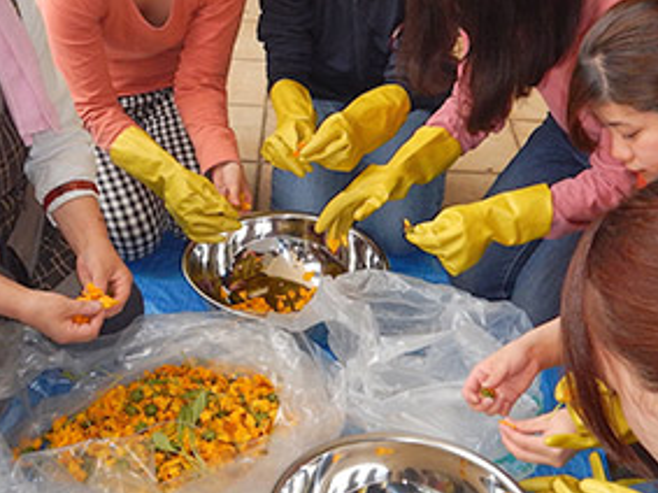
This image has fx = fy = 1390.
### Looking at this photo, would you say pixel (149, 363) is nearer to the camera than pixel (108, 1)? (Y/N)
Y

### Let me know the depth of the pile of marigold petals seen at (166, 422). (Unit: m) Round it.
1.6

### How far back from the lens is pixel (263, 233) (m)? Round it.
2.1

### Distance from camera to pixel (598, 317): does it exceed 0.49m? (Y/N)
Y

### Judging from the image, how far is pixel (598, 317) from the pile of marigold petals seen at (166, 422) (m)? Round it.
0.7

### how far apart pixel (149, 363) and pixel (263, 233)
(Unit: m) Round it.
0.4

